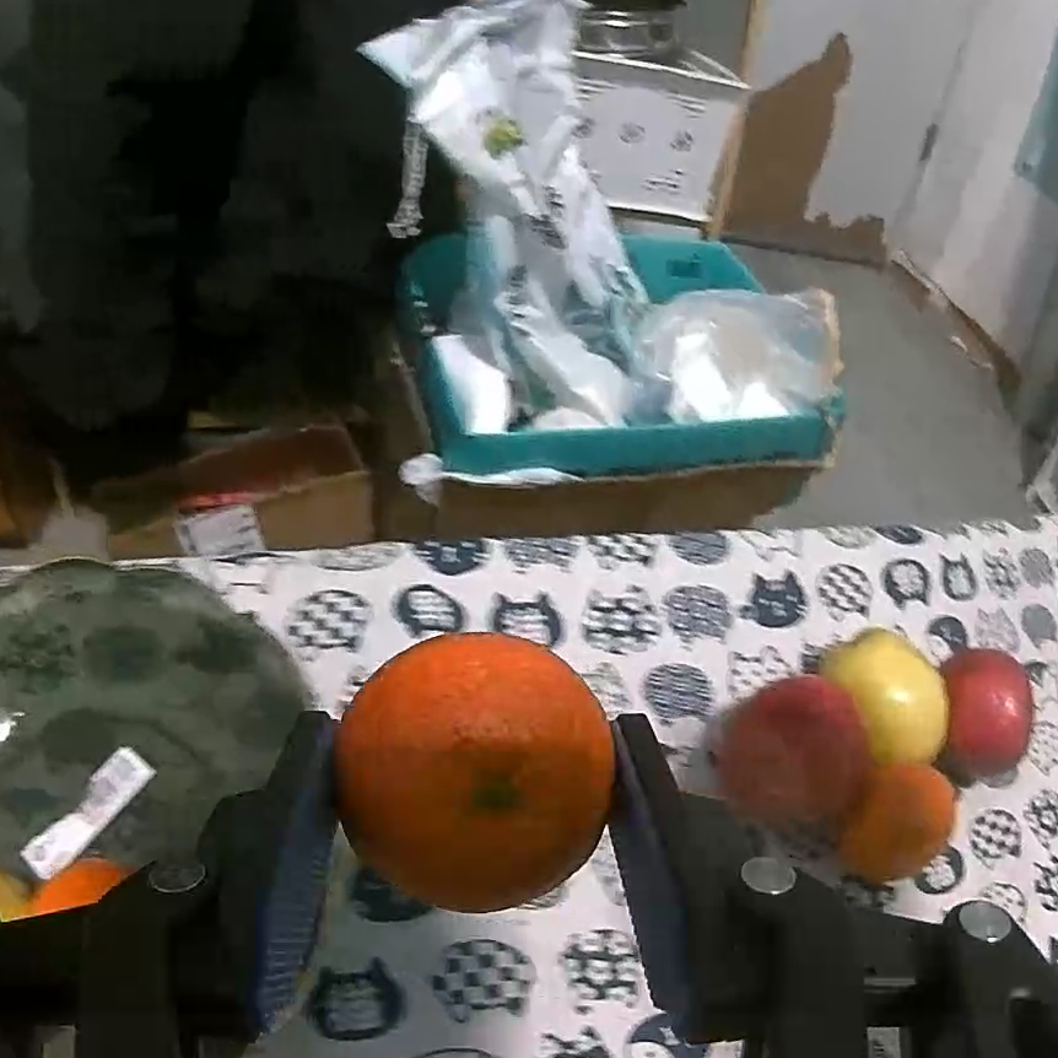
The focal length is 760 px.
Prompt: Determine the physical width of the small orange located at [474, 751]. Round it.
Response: 4 centimetres

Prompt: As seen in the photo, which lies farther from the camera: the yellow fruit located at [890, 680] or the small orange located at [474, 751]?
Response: the yellow fruit

